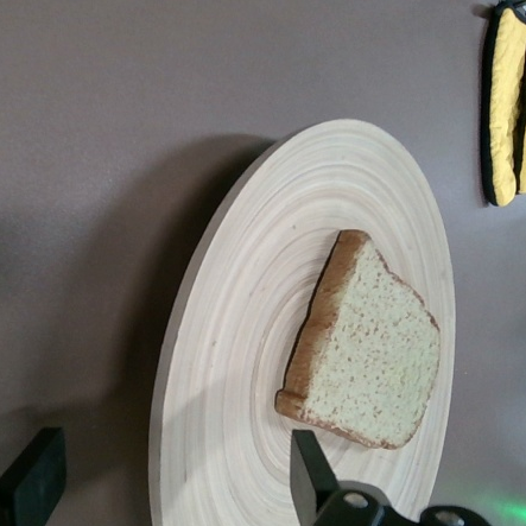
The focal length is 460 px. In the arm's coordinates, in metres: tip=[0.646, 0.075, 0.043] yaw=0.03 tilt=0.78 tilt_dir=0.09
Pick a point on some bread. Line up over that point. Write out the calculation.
Bread: at (361, 372)
Going straight down, the gripper lands at: (158, 454)
Error right in the image ≈ 0.166 m
Error up in the image ≈ 0.002 m
Image right, in the arm's axes = (cos(yaw), sin(yaw)) = (cos(0.03), sin(0.03)) = (1.000, 0.030)
Image up, in the arm's axes = (-sin(yaw), cos(yaw)) = (-0.030, 1.000)
Move = error right · image right + error up · image up = 0.166 · (1.000, 0.030) + 0.002 · (-0.030, 1.000) = (0.166, 0.007) m
Goal = tip + move = (0.646, 0.075) + (0.166, 0.007) = (0.812, 0.082) m
Distance to move = √(0.166² + 0.007²) = 0.166 m
Already lined up (within 0.02 m)? 0.166 ≥ 0.02, so no
